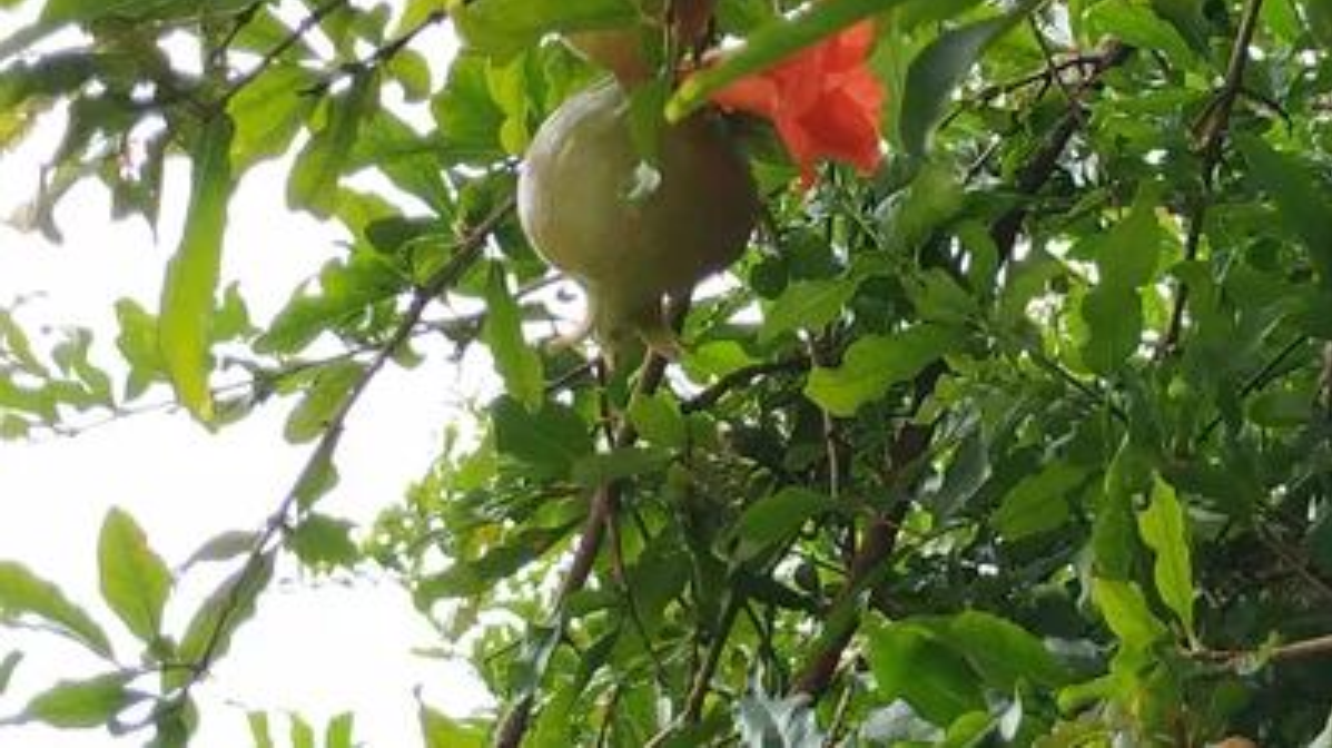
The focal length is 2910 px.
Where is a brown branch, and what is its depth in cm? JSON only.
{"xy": [913, 429], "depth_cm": 102.3}
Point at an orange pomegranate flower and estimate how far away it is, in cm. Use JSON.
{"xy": [819, 101], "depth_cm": 72.1}
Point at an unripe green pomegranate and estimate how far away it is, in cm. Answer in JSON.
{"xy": [625, 225], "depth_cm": 73.1}
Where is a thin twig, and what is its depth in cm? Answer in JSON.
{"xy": [1233, 91], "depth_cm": 90.9}
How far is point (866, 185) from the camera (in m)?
0.993
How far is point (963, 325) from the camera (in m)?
0.834
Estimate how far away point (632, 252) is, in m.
0.737
